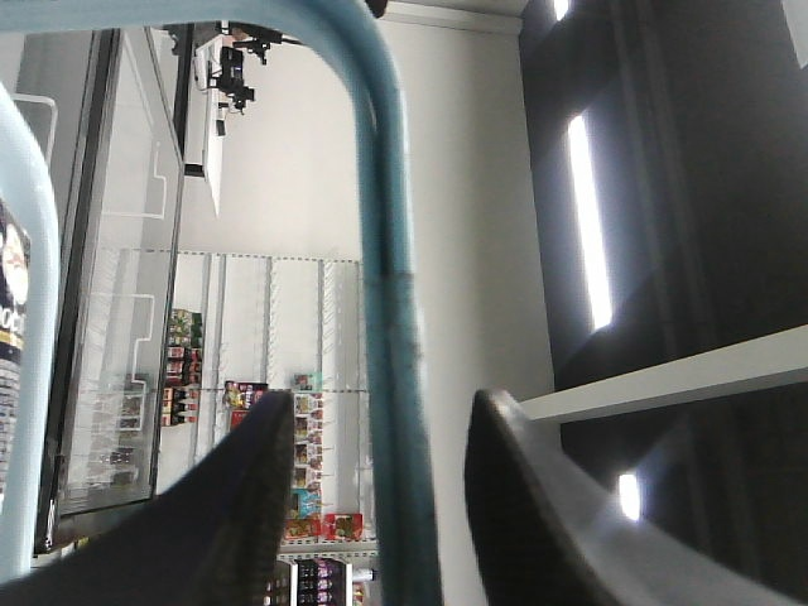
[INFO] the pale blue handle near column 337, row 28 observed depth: 12.2 centimeters
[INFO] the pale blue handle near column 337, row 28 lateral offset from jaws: Left by 1.0 centimeters
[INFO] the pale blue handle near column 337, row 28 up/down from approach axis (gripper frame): Up by 7.2 centimeters
